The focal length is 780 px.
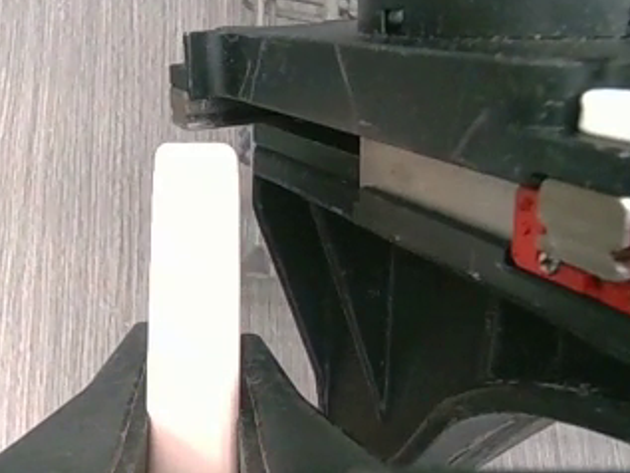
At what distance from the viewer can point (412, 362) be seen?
5.25 inches

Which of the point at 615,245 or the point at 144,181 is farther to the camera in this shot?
the point at 144,181

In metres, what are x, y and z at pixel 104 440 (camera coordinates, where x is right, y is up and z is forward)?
(-0.024, -0.024, 0.087)

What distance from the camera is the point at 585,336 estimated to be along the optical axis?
72mm

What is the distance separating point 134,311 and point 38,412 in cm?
6.2

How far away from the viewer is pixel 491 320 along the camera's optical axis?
0.101 m

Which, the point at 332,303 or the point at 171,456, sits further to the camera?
the point at 332,303

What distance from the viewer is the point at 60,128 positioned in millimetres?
371

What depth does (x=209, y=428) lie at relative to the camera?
0.101 metres

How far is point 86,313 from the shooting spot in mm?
343

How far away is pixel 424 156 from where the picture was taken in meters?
0.082

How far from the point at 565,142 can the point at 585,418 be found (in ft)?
0.109

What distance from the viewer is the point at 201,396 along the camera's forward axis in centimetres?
10.2

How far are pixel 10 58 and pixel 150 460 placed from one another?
0.327 m

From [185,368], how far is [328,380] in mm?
66

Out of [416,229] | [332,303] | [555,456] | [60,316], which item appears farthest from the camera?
[555,456]

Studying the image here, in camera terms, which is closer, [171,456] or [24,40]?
[171,456]

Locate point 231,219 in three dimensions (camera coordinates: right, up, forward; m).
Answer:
(-0.012, 0.002, 0.109)

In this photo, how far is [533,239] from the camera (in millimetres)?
73

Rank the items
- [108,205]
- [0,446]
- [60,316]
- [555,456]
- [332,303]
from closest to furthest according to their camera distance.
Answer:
[332,303] < [0,446] < [60,316] < [108,205] < [555,456]

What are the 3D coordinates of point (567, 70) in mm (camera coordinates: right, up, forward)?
(20, 13, 65)

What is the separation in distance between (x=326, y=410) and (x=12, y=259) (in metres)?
0.223
